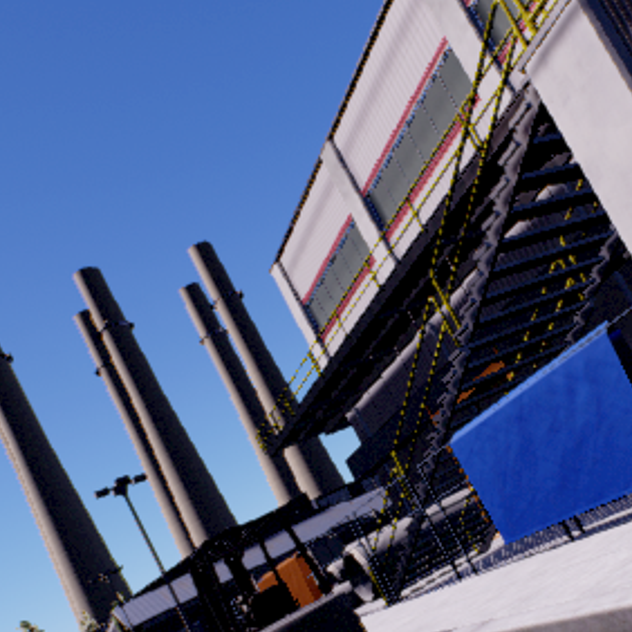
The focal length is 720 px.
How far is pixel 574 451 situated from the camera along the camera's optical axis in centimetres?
867

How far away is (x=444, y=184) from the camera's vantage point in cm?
2258

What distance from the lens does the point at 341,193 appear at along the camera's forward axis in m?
27.6

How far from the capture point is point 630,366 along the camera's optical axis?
7.89 meters

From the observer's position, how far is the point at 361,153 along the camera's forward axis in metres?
26.1

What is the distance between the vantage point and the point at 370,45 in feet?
78.6

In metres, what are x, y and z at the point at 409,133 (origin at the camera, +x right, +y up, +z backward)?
(3.10, 5.47, -23.72)

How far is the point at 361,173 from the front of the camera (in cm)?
2644

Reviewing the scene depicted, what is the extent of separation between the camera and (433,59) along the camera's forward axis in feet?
71.2

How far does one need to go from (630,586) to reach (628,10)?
17.7 feet

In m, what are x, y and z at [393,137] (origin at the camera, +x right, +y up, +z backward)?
(2.67, 5.44, -24.29)

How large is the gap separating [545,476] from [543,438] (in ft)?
1.91

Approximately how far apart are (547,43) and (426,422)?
61.1 ft

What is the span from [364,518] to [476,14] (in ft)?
200

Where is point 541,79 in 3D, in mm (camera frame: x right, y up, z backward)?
(2418, 2419, -7835)

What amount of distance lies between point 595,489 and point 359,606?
1651cm

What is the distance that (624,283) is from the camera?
17200mm
